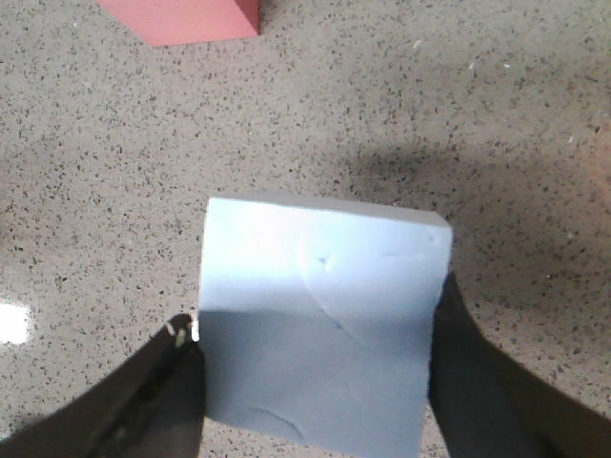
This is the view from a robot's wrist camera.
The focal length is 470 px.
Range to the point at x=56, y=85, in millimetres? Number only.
272
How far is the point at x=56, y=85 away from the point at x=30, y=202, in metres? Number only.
0.069
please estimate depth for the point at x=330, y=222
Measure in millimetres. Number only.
113
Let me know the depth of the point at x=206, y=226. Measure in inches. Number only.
4.6
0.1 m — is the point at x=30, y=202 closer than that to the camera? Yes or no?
no
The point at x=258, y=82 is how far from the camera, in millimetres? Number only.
248
